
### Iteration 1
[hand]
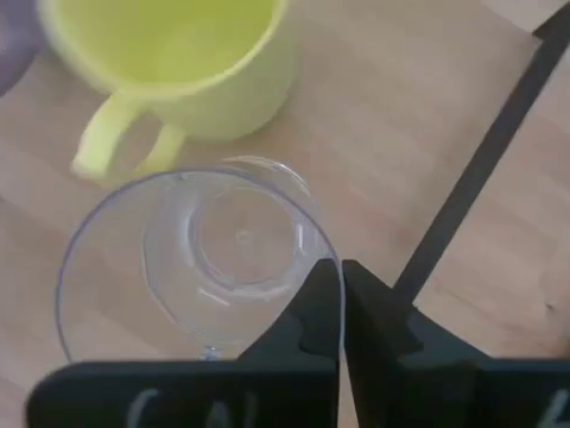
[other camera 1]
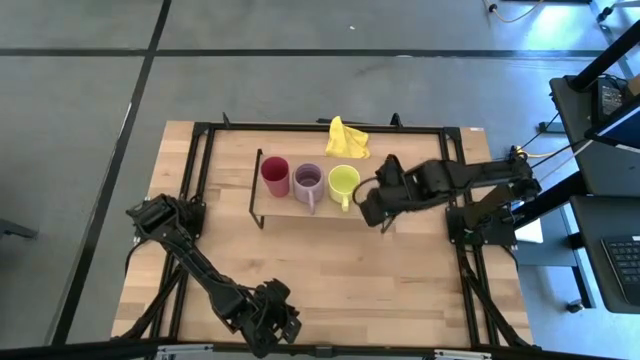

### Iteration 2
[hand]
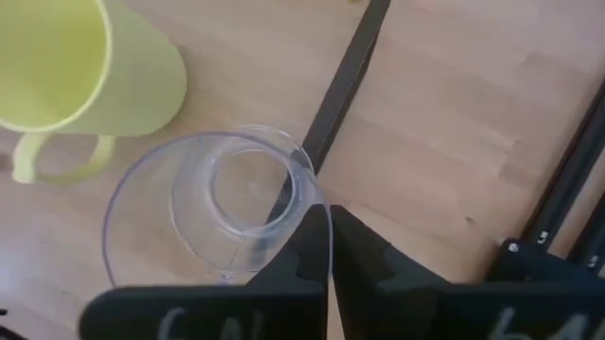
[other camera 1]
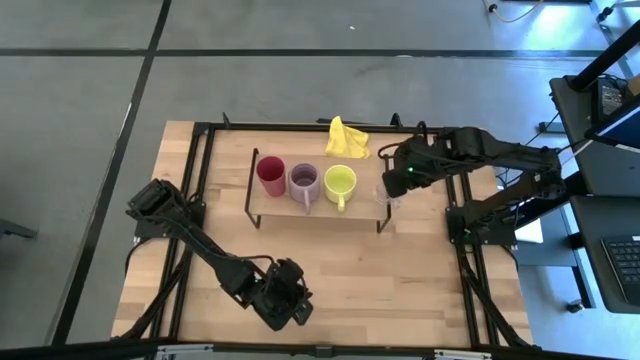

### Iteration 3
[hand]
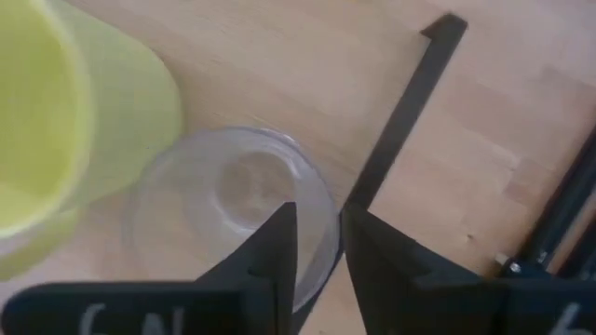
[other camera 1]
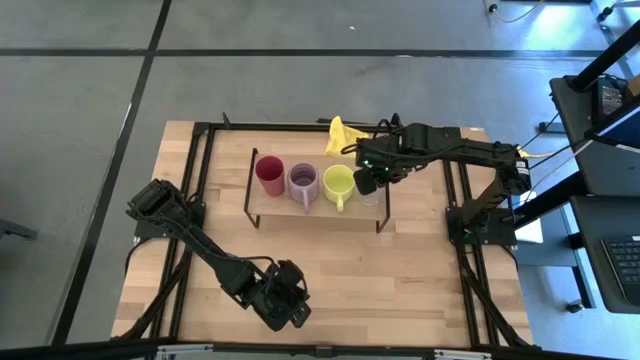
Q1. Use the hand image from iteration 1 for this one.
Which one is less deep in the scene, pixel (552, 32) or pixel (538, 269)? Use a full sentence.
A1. For pixel (552, 32) versus pixel (538, 269), closer to the camera is pixel (552, 32).

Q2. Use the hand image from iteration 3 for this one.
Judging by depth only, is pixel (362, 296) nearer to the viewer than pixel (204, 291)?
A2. No

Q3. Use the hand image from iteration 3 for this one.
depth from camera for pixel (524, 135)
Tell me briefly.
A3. The depth of pixel (524, 135) is 330 mm.

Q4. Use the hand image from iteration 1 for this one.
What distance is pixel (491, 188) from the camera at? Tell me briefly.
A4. The range from the camera to pixel (491, 188) is 357 mm.

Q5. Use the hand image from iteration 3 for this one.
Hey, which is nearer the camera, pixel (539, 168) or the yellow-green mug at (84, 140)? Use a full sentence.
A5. Between pixel (539, 168) and the yellow-green mug at (84, 140), the one more in the foreground is the yellow-green mug at (84, 140).

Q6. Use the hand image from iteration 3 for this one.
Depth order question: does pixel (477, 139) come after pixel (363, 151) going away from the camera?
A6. Yes

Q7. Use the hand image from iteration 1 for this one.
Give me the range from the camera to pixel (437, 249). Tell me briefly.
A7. The distance between the lens and pixel (437, 249) is 206 mm.

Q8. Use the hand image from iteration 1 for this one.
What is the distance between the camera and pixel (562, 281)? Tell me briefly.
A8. Pixel (562, 281) is at a depth of 347 mm.

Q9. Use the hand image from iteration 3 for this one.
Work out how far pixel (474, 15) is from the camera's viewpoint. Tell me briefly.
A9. In camera coordinates, pixel (474, 15) has a depth of 315 mm.

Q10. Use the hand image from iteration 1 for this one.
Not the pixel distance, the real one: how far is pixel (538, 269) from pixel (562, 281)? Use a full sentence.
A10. The real-world distance between pixel (538, 269) and pixel (562, 281) is approximately 25 mm.

